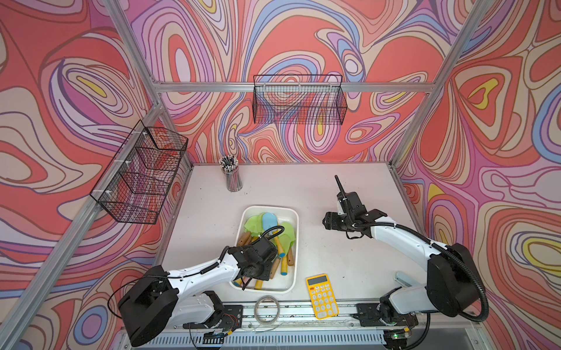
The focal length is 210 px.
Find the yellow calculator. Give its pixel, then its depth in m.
(324, 304), 0.766 m
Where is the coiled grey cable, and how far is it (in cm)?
(256, 301), 76.7 cm
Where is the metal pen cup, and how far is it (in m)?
(229, 164), 0.973 m
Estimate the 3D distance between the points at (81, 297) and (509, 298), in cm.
123.0
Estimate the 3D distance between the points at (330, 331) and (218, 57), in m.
1.090
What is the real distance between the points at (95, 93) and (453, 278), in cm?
103.7
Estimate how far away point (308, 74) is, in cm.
90.2
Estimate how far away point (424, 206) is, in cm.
101.3
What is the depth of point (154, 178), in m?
0.939
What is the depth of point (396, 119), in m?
1.053
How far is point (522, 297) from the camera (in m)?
0.596
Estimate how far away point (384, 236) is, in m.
0.576
